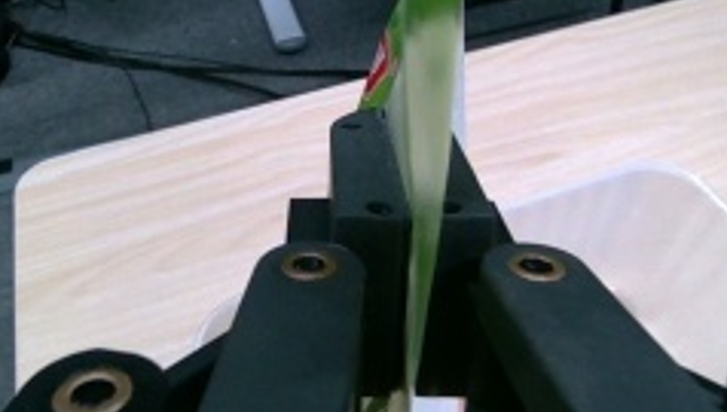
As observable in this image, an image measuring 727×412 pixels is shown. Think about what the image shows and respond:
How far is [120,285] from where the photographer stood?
379 mm

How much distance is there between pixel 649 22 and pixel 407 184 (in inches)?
19.69

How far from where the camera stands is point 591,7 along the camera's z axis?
1.51m

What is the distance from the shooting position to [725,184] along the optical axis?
41.7 cm

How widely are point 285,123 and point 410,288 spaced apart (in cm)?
38.2

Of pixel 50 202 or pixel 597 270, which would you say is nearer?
pixel 597 270

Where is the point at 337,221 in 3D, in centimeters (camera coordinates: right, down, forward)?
(-0.3, 0.2, 8.5)

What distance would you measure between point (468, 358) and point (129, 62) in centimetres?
149.2

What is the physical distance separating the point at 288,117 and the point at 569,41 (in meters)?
0.22

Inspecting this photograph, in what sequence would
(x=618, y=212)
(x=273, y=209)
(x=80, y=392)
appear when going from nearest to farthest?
(x=80, y=392)
(x=618, y=212)
(x=273, y=209)

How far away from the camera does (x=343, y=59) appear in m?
1.43

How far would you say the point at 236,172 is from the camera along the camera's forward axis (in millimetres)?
430

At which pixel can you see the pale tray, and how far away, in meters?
(673, 257), 0.329 meters

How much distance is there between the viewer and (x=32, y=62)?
4.769ft

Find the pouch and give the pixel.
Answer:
[426,28]

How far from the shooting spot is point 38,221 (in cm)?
40.7

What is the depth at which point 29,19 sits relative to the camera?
1.54 meters

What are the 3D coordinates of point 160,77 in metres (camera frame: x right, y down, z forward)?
(-0.442, -0.279, 1.409)

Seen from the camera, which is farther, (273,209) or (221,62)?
(221,62)
